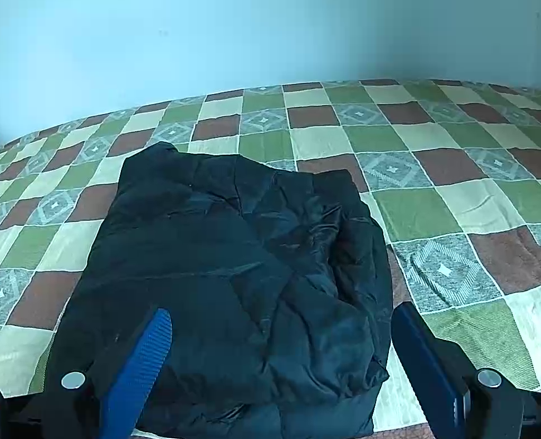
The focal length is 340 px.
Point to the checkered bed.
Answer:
(529, 205)

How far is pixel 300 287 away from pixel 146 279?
114 mm

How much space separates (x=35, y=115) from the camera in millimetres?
922

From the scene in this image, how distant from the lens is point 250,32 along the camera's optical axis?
0.79 meters

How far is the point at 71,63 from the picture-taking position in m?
0.83

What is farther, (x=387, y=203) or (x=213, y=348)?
(x=387, y=203)

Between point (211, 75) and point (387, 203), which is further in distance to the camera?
point (211, 75)

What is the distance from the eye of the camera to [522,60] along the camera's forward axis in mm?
739

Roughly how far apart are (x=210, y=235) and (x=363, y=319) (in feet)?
0.47

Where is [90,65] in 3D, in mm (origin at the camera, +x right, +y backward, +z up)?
(-533, -833, 453)

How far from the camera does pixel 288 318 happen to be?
20.5cm

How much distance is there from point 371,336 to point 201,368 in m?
0.11

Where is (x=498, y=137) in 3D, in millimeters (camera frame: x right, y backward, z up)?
(442, -543, 162)

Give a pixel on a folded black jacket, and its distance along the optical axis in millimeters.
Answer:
[238,288], 229 millimeters

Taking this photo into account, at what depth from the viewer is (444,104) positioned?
26.24 inches

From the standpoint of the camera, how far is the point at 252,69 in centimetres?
84.2

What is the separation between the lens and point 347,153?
0.55 meters

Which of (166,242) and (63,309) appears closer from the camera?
(166,242)

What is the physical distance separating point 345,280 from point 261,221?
3.59 inches
